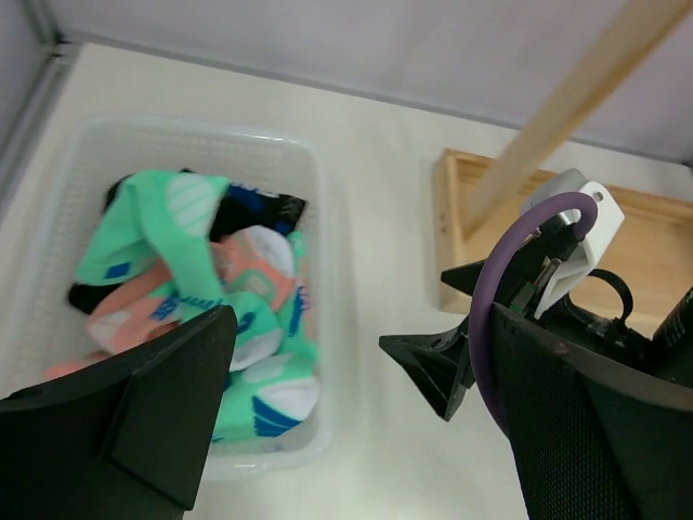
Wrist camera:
> How far is the point at (125, 424) from me, looking through this camera? Answer in centimetres.
8.3cm.
> Q: distance between the point at (487, 471) and the point at (484, 232)? Answer in centimetres.
32.3cm.
> For the point at (227, 263) and the point at (487, 471), whose distance to the camera is larger?
The point at (487, 471).
> How far is the point at (368, 105) from where the picture was taken? Answer in centimetres.
69.9cm.
> Depth ordering question: the point at (532, 122) in front of the point at (437, 307) relative to the camera?
Yes.
